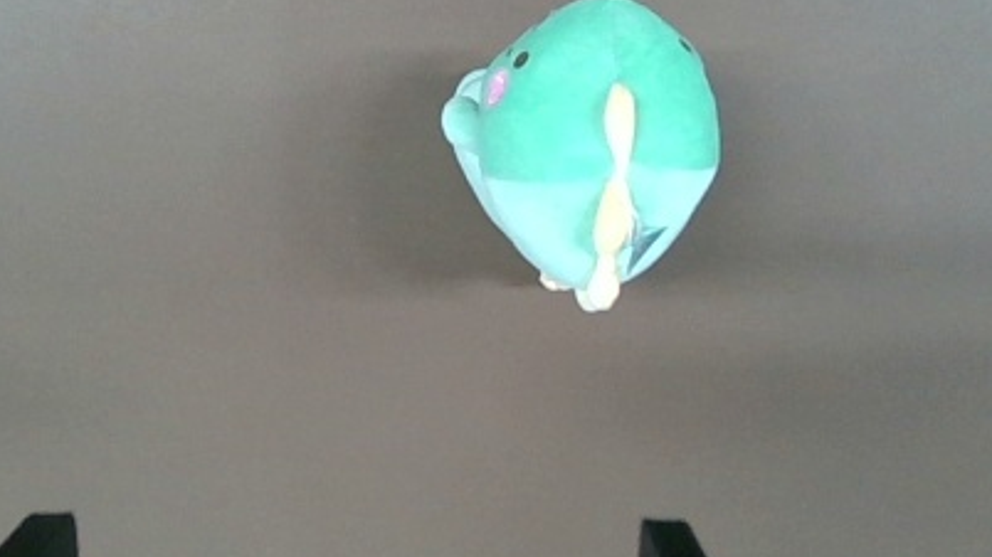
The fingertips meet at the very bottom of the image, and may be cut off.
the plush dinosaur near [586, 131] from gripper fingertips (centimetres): 24.1
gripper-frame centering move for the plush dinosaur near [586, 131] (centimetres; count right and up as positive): 7.4, 6.0
